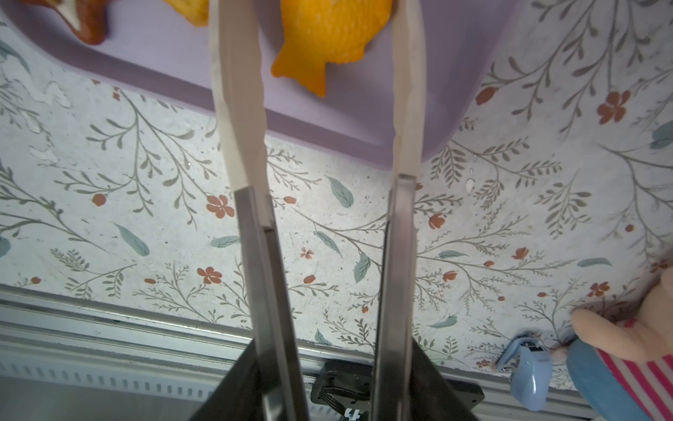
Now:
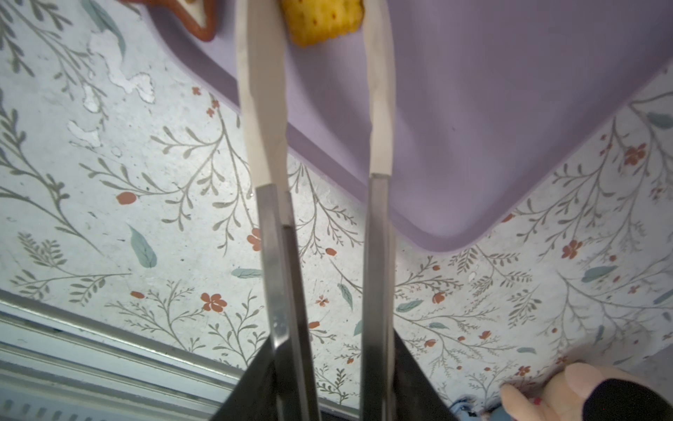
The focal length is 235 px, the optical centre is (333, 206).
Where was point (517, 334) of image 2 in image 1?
[570, 244]
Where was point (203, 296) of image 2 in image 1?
[199, 271]
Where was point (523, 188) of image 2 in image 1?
[490, 43]
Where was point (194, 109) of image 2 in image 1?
[103, 99]
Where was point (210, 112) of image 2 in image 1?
[116, 95]
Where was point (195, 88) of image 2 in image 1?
[93, 79]
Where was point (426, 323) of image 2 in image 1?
[433, 254]
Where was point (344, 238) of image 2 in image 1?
[296, 182]
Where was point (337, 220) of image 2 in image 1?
[280, 165]
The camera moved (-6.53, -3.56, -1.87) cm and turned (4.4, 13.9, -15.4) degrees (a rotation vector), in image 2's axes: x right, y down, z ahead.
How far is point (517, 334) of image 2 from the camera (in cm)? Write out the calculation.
In image 1: (570, 244)
Lens distortion: small, but non-square pixels can throw off triangulation
Depth by eye ~ 24.1 cm
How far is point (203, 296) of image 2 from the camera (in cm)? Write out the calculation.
In image 1: (199, 271)
Lens distortion: small
Corrected for the turn = (199, 271) rotated by (-4.4, -13.9, 15.4) degrees = (86, 251)
Parallax in x = 86 - 203 = -117 px
Pixels from centre = 86 - 333 = -247 px
Depth = (focal length * move right - pixels from centre * move ahead) / parallax = (235 * (-6.53) - (-247) * (-1.87)) / (-117) = (-1534.55 - 461.89) / (-117) = -1996.44 / (-117) = 17.1 cm
